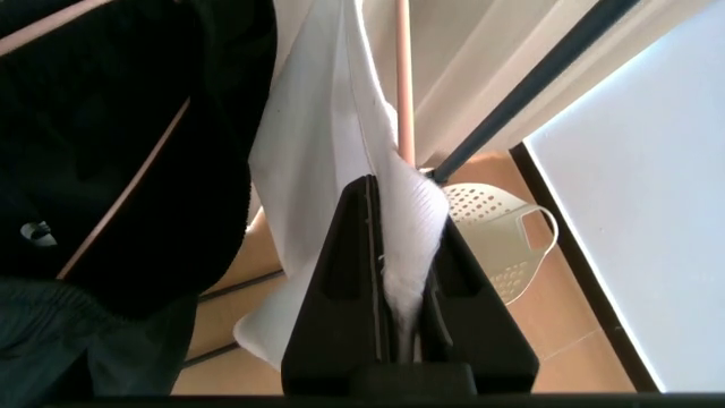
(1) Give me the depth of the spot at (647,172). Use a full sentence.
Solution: The spot at (647,172) has a depth from the camera of 110.1cm.
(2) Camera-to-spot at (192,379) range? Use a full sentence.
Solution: The picture puts the spot at (192,379) at a depth of 102.2cm.
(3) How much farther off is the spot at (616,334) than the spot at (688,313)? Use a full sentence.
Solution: The additional distance from the camera to the spot at (616,334), beyond the spot at (688,313), is 23.0cm.
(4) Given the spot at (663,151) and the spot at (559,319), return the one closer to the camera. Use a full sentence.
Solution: Between the spot at (663,151) and the spot at (559,319), the one that comes first in depth is the spot at (663,151).
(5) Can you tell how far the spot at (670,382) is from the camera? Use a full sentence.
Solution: The distance between the lens and the spot at (670,382) is 119.8cm.
